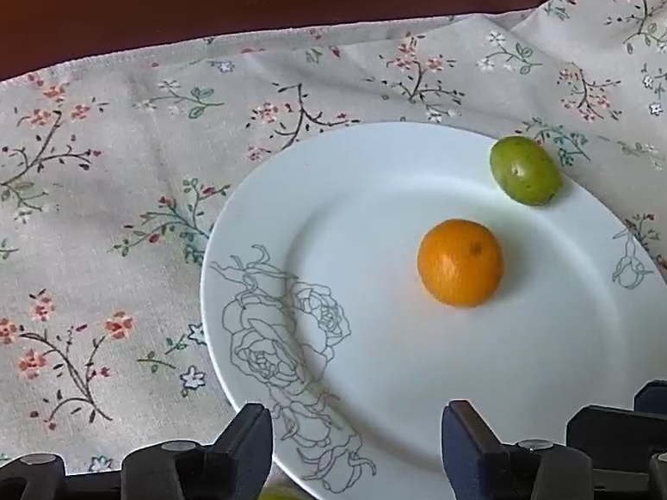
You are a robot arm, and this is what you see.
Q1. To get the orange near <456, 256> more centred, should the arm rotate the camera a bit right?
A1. yes

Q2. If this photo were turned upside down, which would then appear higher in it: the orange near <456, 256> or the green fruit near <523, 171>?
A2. the orange

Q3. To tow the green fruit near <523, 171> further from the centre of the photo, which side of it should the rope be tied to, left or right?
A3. right

